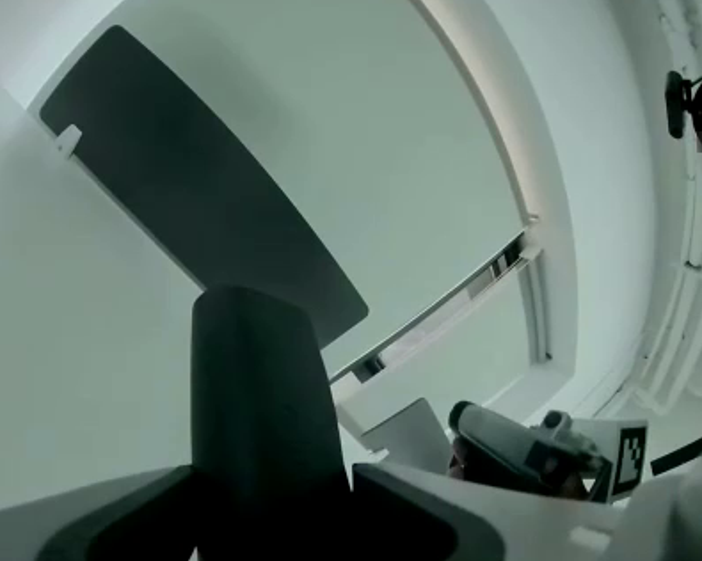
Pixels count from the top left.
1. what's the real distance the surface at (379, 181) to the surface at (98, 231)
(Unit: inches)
25.3 in
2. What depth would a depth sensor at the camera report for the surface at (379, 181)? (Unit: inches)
28.8 in
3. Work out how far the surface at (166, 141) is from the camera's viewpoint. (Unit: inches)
15.7 in
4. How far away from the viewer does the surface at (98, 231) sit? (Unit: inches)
11.7 in
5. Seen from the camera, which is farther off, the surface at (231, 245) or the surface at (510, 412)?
The surface at (510, 412)
